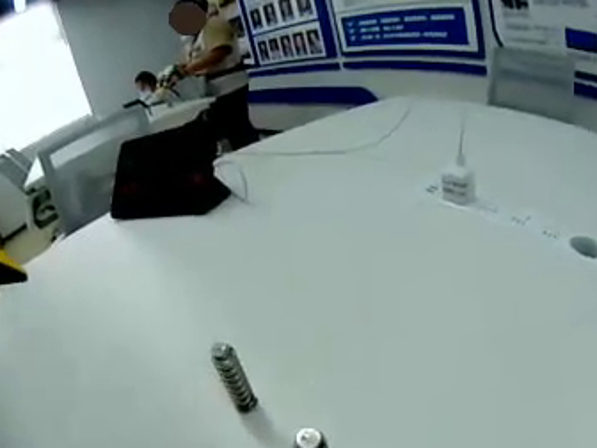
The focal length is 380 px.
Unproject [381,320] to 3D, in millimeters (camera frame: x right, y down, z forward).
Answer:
(65, 74, 281)

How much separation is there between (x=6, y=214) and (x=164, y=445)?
4604 mm

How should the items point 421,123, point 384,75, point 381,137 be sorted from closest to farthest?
point 381,137, point 421,123, point 384,75

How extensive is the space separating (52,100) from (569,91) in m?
4.568

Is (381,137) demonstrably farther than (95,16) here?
No

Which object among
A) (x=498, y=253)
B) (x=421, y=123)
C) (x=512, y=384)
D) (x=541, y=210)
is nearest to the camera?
(x=512, y=384)

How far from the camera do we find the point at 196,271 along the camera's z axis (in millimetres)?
402

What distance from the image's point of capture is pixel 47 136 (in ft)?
11.566

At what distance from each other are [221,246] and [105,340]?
175mm

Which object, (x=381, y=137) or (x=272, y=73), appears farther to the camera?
(x=272, y=73)

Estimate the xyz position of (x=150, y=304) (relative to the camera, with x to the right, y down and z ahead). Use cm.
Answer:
(-15.5, 8.0, 36.2)

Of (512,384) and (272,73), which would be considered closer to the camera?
(512,384)

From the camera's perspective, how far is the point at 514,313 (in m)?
0.257

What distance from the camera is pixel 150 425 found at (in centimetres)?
22.5

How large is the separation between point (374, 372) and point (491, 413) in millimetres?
86

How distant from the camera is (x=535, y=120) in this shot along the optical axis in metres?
0.764

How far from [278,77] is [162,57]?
5.614 feet

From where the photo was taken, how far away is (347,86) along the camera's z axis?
2828 mm

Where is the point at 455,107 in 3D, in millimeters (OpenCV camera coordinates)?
(405, -323, 893)

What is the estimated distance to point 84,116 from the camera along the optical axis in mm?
3745

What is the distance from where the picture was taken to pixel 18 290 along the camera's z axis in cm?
48.3

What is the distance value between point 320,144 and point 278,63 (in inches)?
117.12

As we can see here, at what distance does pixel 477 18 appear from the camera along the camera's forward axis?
5.680ft
